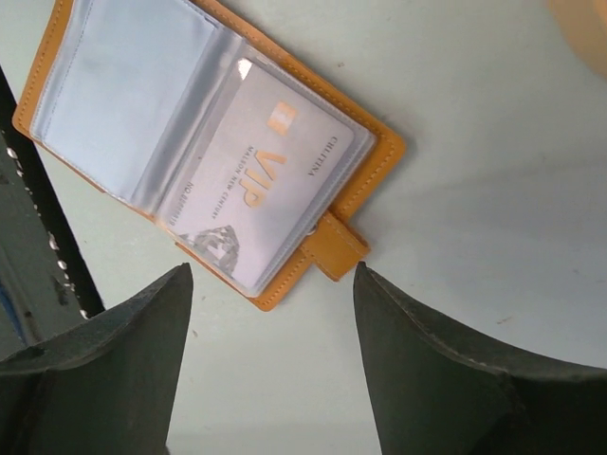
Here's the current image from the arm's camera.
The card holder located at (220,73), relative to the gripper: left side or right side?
left
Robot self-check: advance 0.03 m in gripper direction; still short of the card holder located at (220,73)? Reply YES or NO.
YES
